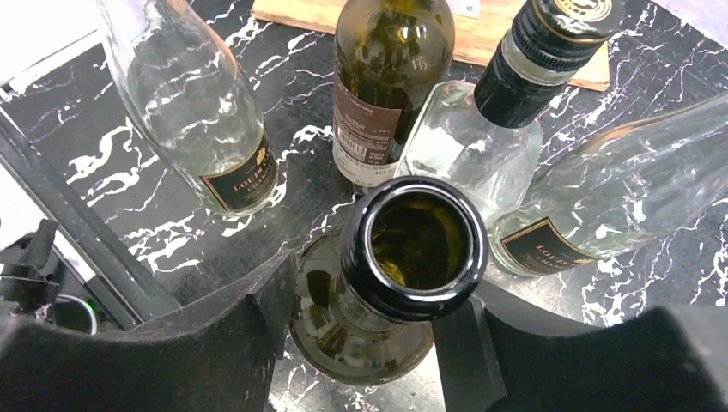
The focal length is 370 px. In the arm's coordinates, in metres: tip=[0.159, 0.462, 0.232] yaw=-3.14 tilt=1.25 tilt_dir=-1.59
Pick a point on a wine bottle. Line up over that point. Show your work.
Wine bottle: at (380, 289)
Spot straight below the gripper: (346, 314)
Error right in the image ≈ -0.001 m
Error up in the image ≈ -0.026 m, ignoring height (the point only appears above the landing spot because of the viewpoint)
Image right, in the arm's axes = (cos(yaw), sin(yaw)) = (cos(-3.14), sin(-3.14)) = (-1.000, -0.002)
Image up, in the arm's axes = (-sin(yaw), cos(yaw)) = (0.002, -1.000)
Move = error right × image right + error up × image up = -0.001 × (-1.000, -0.002) + (-0.026) × (0.002, -1.000) = (0.001, 0.026) m
Target = tip + move = (0.159, 0.462) + (0.001, 0.026) = (0.160, 0.488) m
Length of the move = √(0.001² + 0.026²) = 0.026 m
Lined up before moving (within 0.02 m)? 0.026 ≥ 0.02, so no
